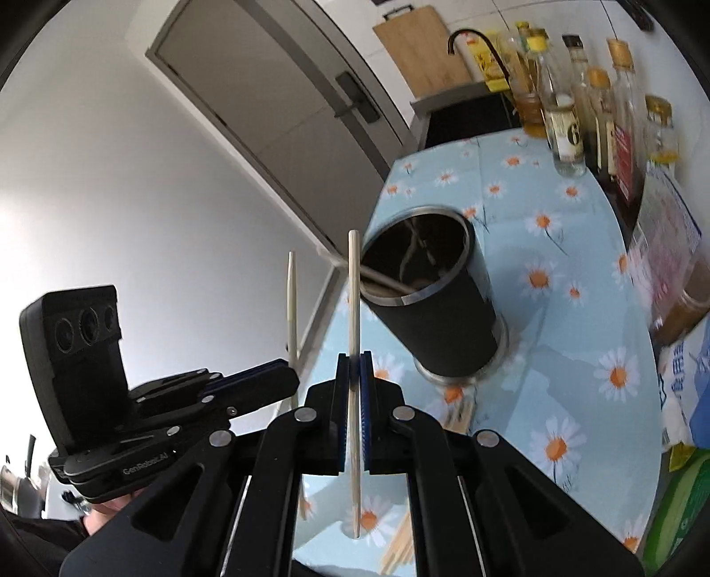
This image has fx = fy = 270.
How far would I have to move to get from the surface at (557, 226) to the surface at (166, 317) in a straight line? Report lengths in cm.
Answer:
143.1cm.
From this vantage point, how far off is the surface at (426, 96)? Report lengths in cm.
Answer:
85.9cm.
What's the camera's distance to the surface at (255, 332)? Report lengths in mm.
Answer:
1493mm.
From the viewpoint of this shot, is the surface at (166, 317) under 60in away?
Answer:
Yes.
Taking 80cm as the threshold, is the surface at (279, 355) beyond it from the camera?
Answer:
Yes.
